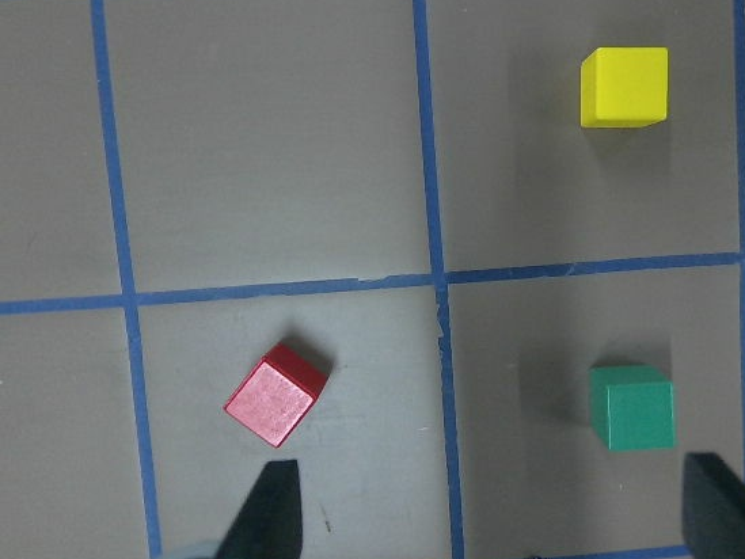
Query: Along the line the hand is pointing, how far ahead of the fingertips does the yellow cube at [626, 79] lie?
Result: Around 301 mm
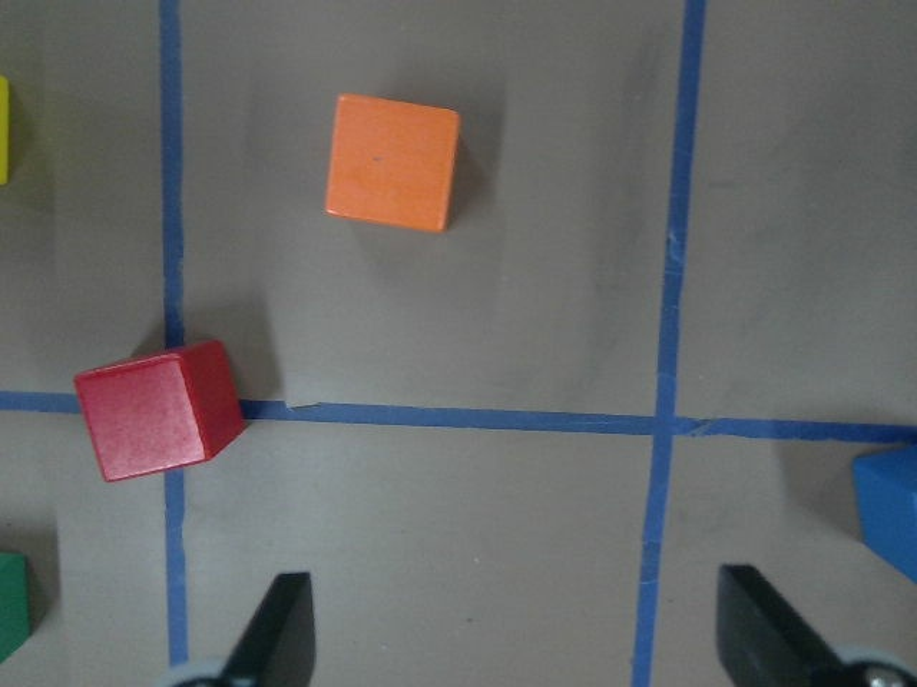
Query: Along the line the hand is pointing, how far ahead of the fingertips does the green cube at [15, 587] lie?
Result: Around 171 mm
